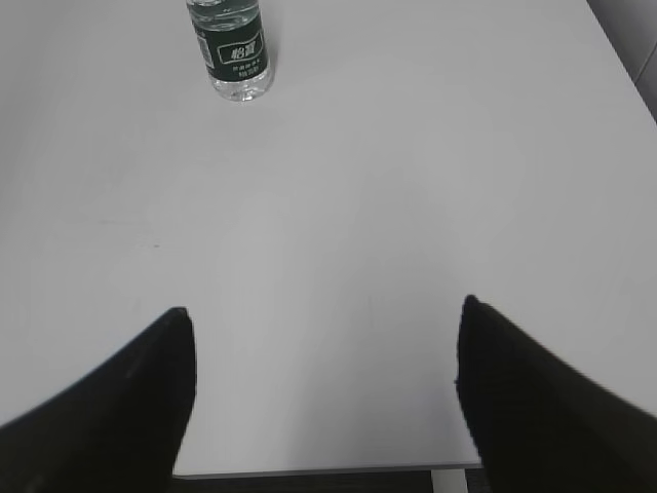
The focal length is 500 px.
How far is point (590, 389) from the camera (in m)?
0.084
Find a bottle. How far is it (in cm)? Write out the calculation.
Location: (227, 25)
Opposite edges: (202, 53), (264, 40)
Apparent size = sqrt((264 - 202)**2 + (53 - 40)**2) = 63 px
Physical size ~ 5.6 cm
Depth = focal length * physical size / apparent size = 500 * 5.6 / 63 = 44.4 cm
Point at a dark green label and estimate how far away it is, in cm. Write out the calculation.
Location: (233, 53)
Opposite edges: (203, 55), (264, 44)
Apparent size = sqrt((264 - 203)**2 + (55 - 44)**2) = 62 px
Physical size ~ 5.5 cm
Depth = focal length * physical size / apparent size = 500 * 5.5 / 62 = 44.4 cm
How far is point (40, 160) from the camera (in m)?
0.452
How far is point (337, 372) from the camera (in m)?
0.336
